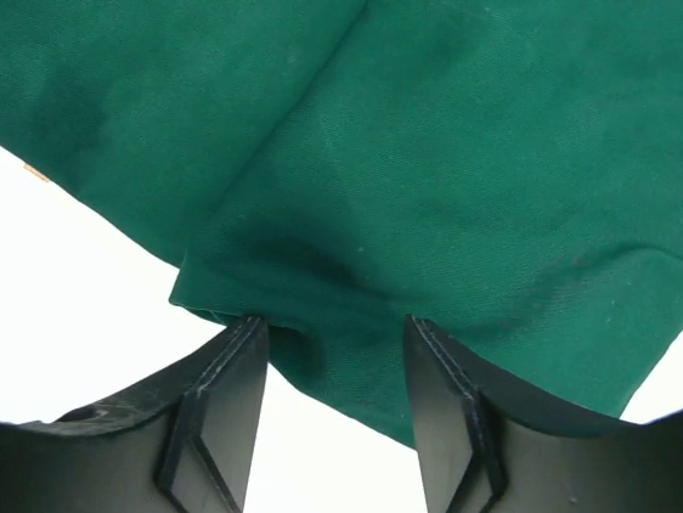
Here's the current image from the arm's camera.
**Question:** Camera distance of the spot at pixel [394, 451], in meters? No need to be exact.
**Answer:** About 0.25 m from the camera.

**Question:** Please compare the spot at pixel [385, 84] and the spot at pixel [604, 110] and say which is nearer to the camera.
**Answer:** The closer one is the spot at pixel [385, 84].

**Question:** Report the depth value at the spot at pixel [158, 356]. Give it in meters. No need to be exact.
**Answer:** Approximately 0.20 m.

